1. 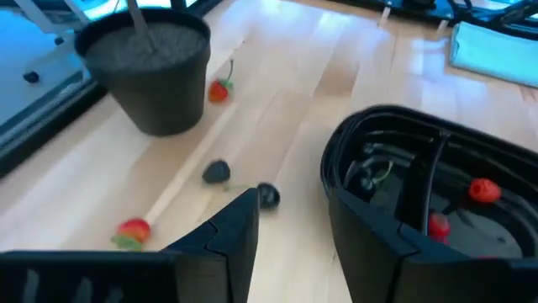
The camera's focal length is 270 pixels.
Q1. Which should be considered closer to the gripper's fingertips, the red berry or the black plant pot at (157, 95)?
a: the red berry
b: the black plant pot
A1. b: the black plant pot

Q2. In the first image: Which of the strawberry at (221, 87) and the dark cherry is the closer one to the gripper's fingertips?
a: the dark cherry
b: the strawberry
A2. a: the dark cherry

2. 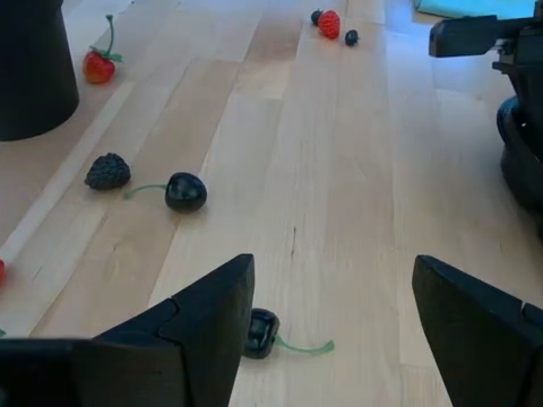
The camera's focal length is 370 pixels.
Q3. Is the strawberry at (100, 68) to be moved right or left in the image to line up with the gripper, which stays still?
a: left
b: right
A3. b: right

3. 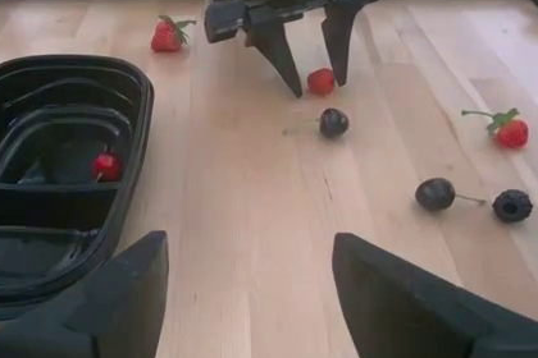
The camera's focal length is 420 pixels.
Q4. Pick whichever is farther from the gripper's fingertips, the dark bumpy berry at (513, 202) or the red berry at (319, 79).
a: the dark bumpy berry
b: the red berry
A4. b: the red berry

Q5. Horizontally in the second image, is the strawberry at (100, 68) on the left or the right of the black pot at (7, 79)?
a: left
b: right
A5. b: right

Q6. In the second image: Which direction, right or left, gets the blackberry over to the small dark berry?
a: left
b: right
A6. b: right

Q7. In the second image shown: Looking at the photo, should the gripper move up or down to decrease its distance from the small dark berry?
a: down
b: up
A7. b: up

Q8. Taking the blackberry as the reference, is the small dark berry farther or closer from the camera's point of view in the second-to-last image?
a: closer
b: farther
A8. b: farther

